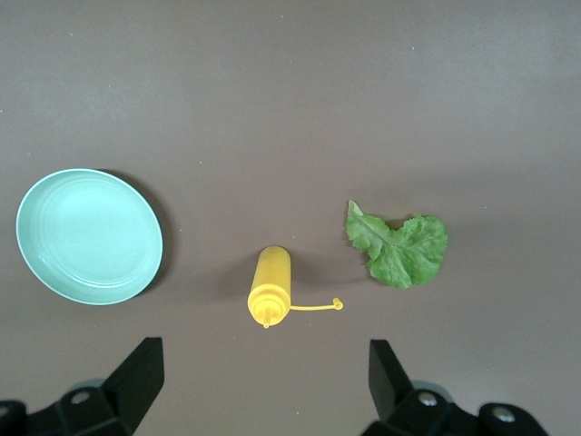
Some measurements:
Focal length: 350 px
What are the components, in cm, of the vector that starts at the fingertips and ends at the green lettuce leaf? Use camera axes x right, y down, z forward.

(17.7, -0.8, 34.8)

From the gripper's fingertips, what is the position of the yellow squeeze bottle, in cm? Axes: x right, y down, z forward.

(-1.4, 2.5, 21.2)

